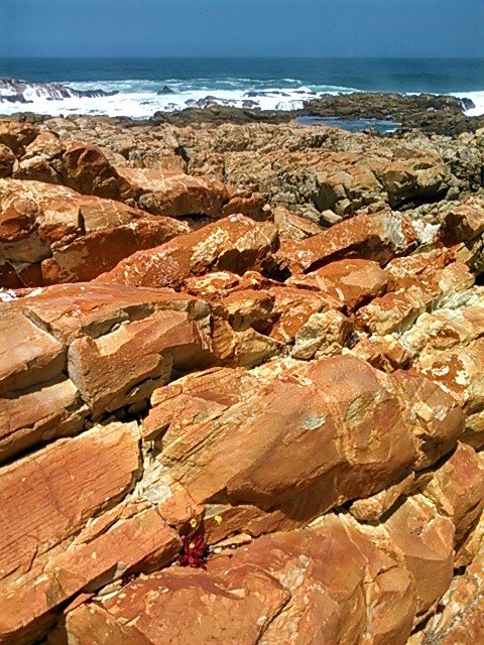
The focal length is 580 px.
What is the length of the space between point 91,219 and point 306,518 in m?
6.19

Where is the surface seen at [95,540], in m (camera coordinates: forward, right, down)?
(6.61, -1.68, 2.50)

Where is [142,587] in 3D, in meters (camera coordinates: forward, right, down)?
(6.52, -1.12, 2.99)

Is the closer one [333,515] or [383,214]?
[333,515]

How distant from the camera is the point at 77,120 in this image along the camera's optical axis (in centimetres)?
4872

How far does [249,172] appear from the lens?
31.6 m

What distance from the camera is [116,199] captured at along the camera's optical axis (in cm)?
1241

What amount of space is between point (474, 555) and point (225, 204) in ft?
30.6

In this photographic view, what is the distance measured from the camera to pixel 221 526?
7.43 m

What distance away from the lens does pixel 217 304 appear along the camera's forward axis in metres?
8.74

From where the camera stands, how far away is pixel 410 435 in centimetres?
869

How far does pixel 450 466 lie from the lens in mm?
9469

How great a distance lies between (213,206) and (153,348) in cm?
713

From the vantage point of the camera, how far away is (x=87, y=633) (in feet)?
20.4

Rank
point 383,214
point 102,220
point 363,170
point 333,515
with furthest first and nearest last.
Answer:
1. point 363,170
2. point 383,214
3. point 102,220
4. point 333,515

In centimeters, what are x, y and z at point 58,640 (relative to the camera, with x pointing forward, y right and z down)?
(640, -203, 353)

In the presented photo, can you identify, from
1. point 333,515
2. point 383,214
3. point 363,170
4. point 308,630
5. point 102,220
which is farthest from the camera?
point 363,170

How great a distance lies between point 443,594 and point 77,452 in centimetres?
590

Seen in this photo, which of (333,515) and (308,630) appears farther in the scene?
(333,515)

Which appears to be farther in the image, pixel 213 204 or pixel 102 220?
pixel 213 204

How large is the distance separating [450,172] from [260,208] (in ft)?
52.4

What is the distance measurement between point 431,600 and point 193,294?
590cm

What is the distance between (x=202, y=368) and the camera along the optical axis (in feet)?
27.1
